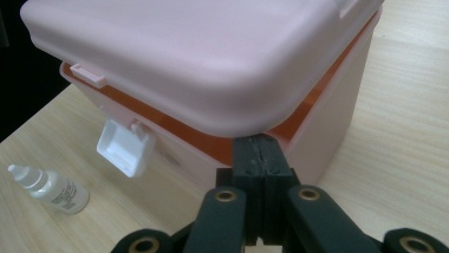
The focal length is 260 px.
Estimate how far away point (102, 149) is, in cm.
18.5
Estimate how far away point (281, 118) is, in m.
0.09
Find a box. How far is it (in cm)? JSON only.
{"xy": [203, 69], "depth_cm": 8.4}
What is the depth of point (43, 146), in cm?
36.2
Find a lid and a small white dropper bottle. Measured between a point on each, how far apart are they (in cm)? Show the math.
Lid: at (221, 58), depth: about 8.5 cm
Small white dropper bottle: at (49, 186), depth: about 24.9 cm
Difference in the image plane: about 18.8 cm
Depth difference = 24.9 - 8.5 = 16.4 cm
Distance = sqrt(difference in the image plane^2 + depth difference^2) = sqrt(18.8^2 + 16.4^2) = 24.9 cm
